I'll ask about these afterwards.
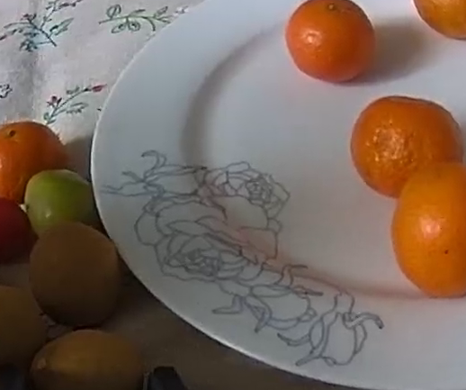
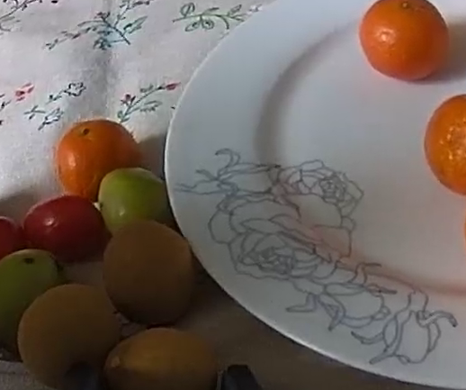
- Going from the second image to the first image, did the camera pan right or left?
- right
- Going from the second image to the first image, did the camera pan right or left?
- right
